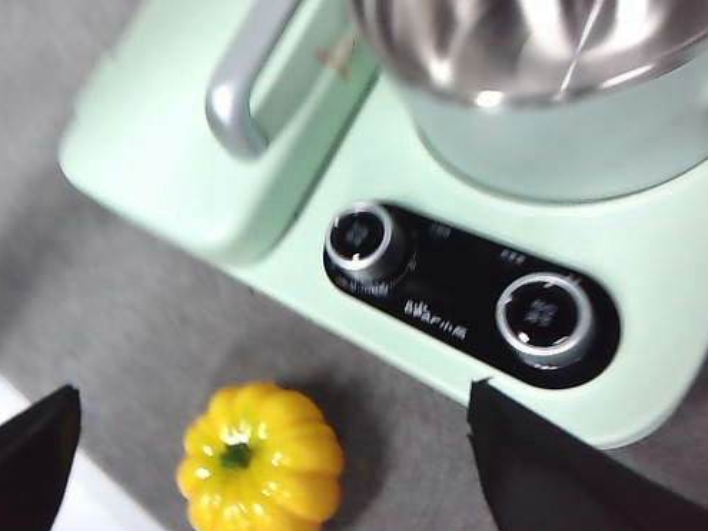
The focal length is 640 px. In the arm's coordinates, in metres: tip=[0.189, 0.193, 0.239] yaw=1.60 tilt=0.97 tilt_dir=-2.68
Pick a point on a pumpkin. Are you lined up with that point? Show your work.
Pumpkin: pixel (261, 470)
Spot straight below the gripper: (521, 510)
Error right in the image ≈ -0.103 m
Error up in the image ≈ 0.016 m
Image right, in the arm's axes = (cos(yaw), sin(yaw)) = (cos(1.60), sin(1.60)) = (-0.029, 1.000)
Image up, in the arm's axes = (-sin(yaw), cos(yaw)) = (-1.000, -0.029)
Move = error right × image right + error up × image up = -0.103 × (-0.029, 1.000) + 0.016 × (-1.000, -0.029) = (-0.013, -0.103) m
New position = tip + move = (0.189, 0.193) + (-0.013, -0.103) = (0.176, 0.090) m
Distance to move = √((-0.013)² + (-0.103)²) = 0.104 m
Lined up (within 0.02 m)? 0.104 ≥ 0.02, so no
